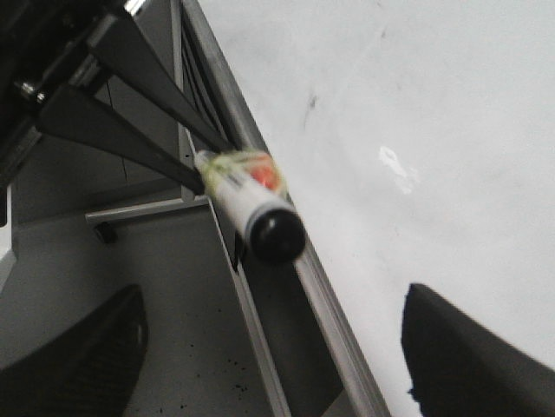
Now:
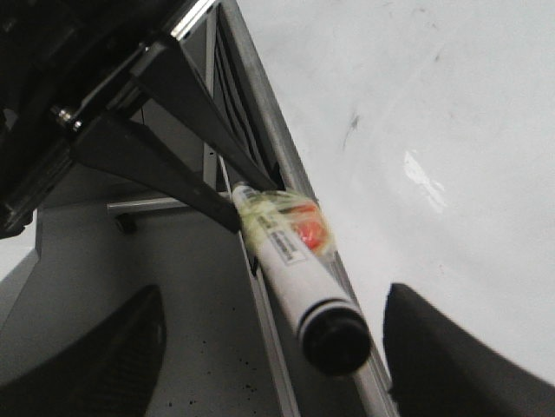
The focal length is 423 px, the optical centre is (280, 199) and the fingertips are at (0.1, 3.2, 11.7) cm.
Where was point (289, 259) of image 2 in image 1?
[240, 187]
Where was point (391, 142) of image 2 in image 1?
[347, 118]
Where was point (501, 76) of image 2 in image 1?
[441, 46]
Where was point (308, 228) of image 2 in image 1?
[261, 174]
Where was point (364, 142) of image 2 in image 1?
[323, 121]
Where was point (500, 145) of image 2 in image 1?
[444, 109]
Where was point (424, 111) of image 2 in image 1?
[375, 86]
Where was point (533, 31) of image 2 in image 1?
[466, 2]
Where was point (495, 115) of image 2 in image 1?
[438, 83]
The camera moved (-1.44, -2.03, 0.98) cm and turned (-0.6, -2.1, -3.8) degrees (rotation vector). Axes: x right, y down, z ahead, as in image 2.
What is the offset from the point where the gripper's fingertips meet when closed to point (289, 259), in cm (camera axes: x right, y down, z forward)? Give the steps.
In image 1: (240, 187)
Lens distortion: small
Corrected for the turn = (240, 187) rotated by (0.6, 2.1, 3.8) degrees = (257, 181)
Shift in y = 181 - 259 = -78 px
Pixels from centre = 181 - 199 = -18 px
Depth = (focal length · move down - pixels from centre · move ahead) / shift = (423 · (-2.03) - (-18) · 0.98) / (-78) = (-858.69 - (-17.64)) / (-78) = -841.05 / (-78) = 10.8 cm
Right of the camera = (x - centre x) · depth / focal length = (289 - 280) · 10.8 / 423 = 0.2 cm
Down from the camera = (y - centre y) · depth / focal length = (259 - 199) · 10.8 / 423 = 1.5 cm
From the fingertips = (right, down, depth) - fingertips = (0.2, 1.5, 10.8) - (0.1, 3.2, 11.7) = (0.1, -1.7, -0.9) cm
Between the fingers? no
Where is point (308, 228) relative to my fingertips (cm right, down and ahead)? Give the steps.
In image 1: (261, 174)
Lens distortion: small
Corrected for the turn = (261, 174) rotated by (0.6, 2.1, 3.8) degrees = (278, 169)
Shift in y = 169 - 228 = -59 px
Pixels from centre = 169 - 199 = -30 px
Depth = (focal length · move down - pixels from centre · move ahead) / shift = (423 · (-2.03) - (-30) · 0.98) / (-59) = (-858.69 - (-29.4)) / (-59) = -829.29 / (-59) = 14.1 cm
Right of the camera = (x - centre x) · depth / focal length = (308 - 280) · 14.1 / 423 = 0.9 cm
Down from the camera = (y - centre y) · depth / focal length = (228 - 199) · 14.1 / 423 = 1.0 cm
From the fingertips = (right, down, depth) - fingertips = (0.9, 1.0, 14.1) - (0.1, 3.2, 11.7) = (0.8, -2.2, 2.4) cm
Between the fingers? no
